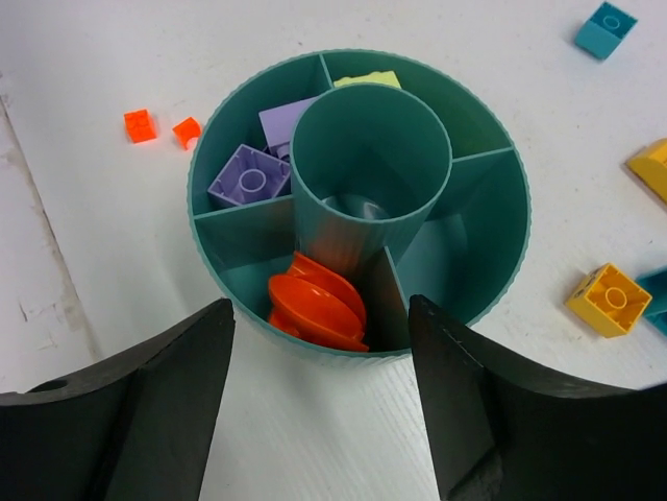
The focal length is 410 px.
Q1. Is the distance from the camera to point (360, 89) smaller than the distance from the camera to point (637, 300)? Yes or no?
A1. Yes.

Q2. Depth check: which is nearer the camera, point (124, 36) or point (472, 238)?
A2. Looks like point (472, 238).

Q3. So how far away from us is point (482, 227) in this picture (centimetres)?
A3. Estimated at 21.5 centimeters.

